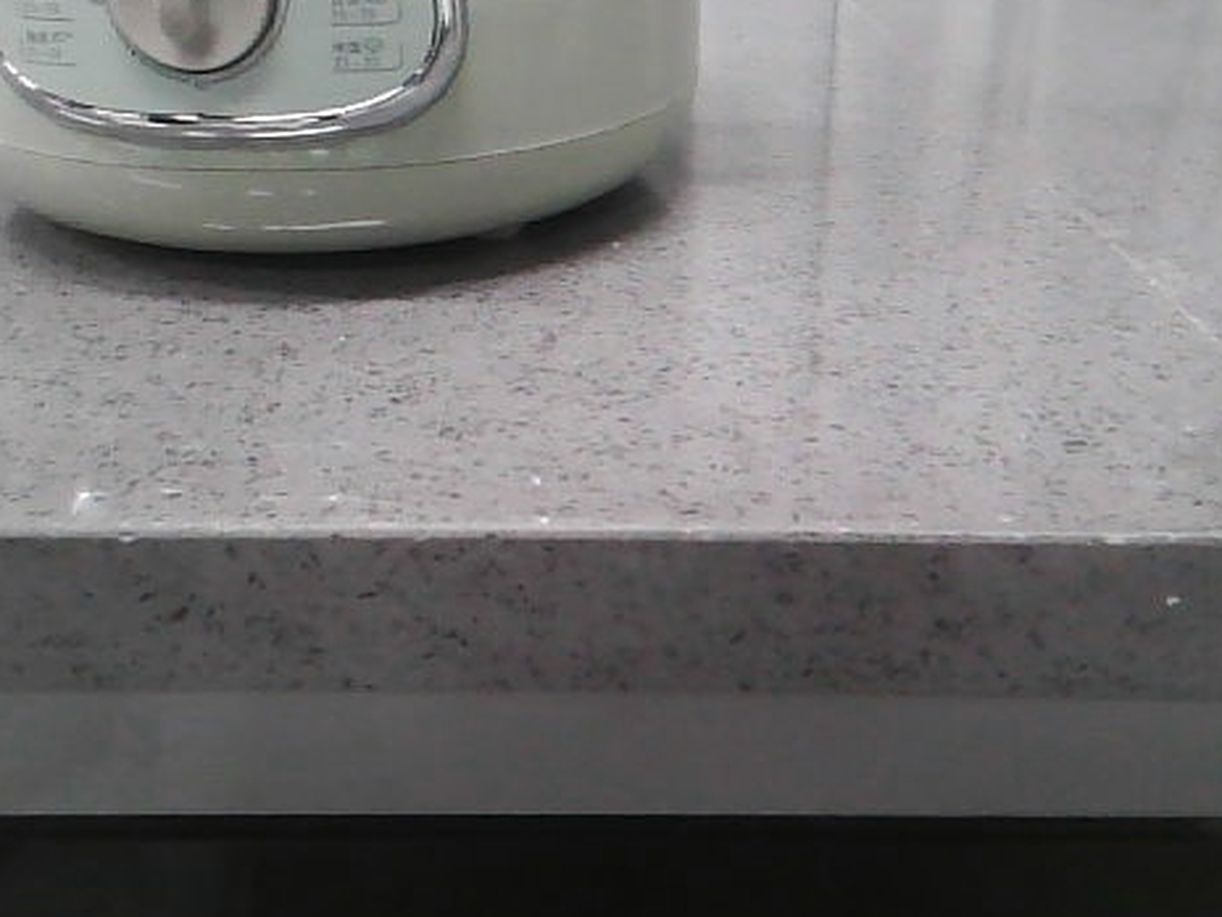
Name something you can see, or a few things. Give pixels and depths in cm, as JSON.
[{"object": "pale green electric cooking pot", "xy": [180, 9], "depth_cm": 29.6}]
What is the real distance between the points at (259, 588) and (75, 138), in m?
0.15
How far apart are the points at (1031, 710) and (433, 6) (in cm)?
21.6
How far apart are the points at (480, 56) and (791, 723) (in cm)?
18.0
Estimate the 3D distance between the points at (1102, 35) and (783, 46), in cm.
20.6
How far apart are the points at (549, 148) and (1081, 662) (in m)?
0.18
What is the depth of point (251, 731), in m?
0.29
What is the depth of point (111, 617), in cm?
25.9
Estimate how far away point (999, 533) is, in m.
0.25
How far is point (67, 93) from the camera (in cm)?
32.5
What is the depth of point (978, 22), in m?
0.85
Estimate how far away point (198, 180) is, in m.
0.33
